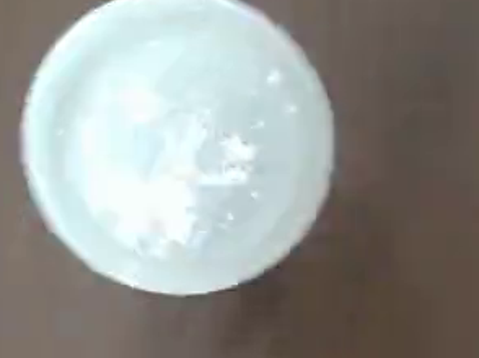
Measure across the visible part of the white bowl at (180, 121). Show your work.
Physical span ~ 12.0 cm
Edges: (21, 141), (333, 141)
Span in the image = 333 - 21 = 312 px
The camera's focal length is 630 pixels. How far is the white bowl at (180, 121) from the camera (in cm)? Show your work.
Distance = focal length * physical span / span in the image = 630 * 12.0 / 312 = 24.2 cm
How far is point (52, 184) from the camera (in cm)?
24.7
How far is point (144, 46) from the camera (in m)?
0.25
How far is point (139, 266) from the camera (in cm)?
25.6
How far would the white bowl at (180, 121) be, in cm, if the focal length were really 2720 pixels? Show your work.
Distance = focal length * physical span / span in the image = 2720 * 12.0 / 312 = 104.6 cm
